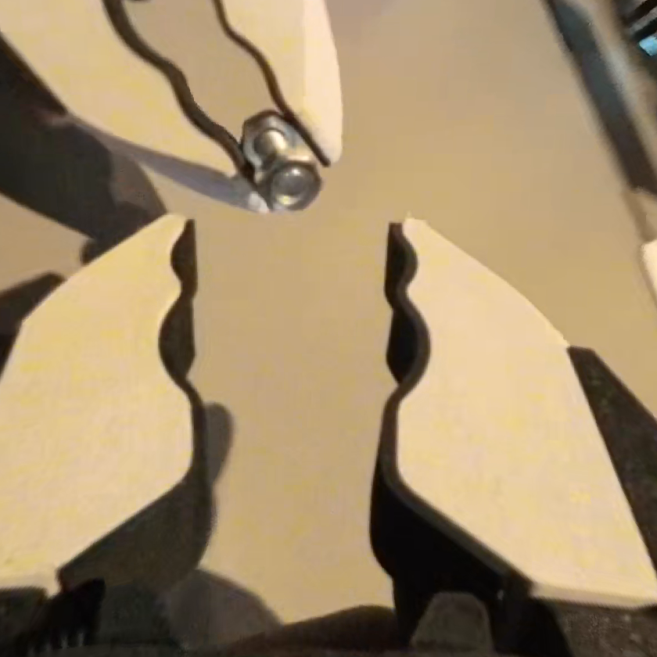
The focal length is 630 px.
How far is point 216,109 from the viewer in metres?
0.249

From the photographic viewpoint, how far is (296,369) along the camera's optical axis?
22.9cm

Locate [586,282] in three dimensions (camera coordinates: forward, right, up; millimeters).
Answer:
(415, 163, 34)

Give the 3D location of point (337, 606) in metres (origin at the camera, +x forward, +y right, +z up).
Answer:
(0.207, 0.001, -0.084)

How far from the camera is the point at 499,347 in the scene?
0.301 ft

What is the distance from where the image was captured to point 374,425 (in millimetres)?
245

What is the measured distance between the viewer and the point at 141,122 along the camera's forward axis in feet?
0.468

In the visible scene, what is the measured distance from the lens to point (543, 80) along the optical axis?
0.510 meters

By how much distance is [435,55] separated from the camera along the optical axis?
401 millimetres

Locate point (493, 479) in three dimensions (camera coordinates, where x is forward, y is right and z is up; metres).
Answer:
(0.074, 0.018, -0.016)

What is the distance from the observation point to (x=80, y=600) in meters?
0.066

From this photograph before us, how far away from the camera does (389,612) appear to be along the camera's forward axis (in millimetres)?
219
